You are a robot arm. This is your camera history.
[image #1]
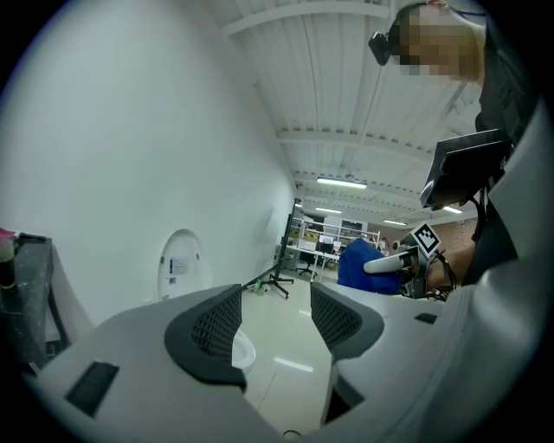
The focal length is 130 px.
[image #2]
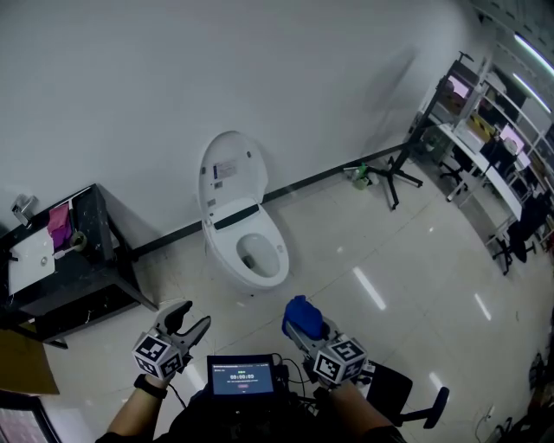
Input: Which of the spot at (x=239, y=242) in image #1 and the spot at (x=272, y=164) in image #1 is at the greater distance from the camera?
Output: The spot at (x=272, y=164) in image #1.
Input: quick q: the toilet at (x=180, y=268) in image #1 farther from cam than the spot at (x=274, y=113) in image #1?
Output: No.
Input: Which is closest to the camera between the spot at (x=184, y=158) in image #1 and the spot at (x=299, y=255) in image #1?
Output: The spot at (x=184, y=158) in image #1.
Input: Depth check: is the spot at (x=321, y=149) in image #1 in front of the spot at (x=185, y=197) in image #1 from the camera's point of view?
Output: No.
